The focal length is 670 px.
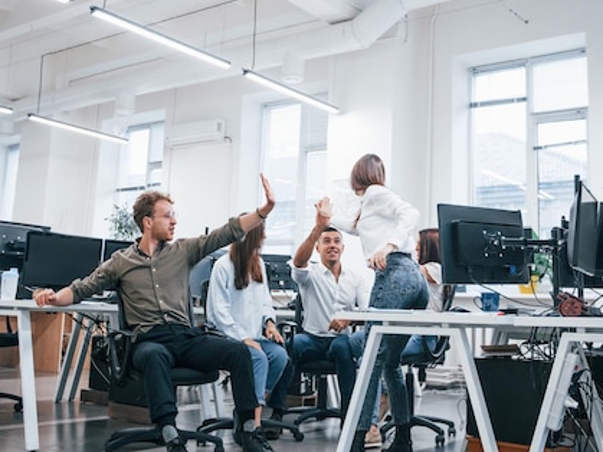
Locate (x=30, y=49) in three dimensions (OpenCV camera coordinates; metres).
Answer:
(-3.88, -2.53, 9.58)

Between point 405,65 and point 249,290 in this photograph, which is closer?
point 249,290

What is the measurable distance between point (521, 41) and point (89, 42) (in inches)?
227

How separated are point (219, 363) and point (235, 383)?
105mm

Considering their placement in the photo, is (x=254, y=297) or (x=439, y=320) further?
(x=254, y=297)

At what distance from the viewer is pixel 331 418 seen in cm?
397

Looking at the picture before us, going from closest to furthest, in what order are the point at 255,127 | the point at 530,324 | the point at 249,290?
the point at 530,324 < the point at 249,290 < the point at 255,127

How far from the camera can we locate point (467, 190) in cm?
710

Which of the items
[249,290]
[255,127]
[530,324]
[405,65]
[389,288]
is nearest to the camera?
[530,324]

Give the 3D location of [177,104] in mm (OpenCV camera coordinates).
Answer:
(-1710, -1680, 9251)

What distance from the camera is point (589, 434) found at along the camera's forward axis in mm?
3676

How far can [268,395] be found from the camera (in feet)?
13.2

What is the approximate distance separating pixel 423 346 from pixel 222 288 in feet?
3.47

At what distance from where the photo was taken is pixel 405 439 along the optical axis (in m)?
3.01

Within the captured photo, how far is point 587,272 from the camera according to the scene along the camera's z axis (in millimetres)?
2539

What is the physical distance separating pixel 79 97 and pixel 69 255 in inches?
229

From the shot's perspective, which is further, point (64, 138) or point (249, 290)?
point (64, 138)

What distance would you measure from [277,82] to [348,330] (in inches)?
140

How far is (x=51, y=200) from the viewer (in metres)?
9.74

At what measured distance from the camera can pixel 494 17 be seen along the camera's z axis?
6786mm

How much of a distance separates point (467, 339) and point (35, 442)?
195 centimetres

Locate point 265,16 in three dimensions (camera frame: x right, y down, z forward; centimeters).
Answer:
(-43, -251, 801)

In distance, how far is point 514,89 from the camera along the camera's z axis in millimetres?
7053
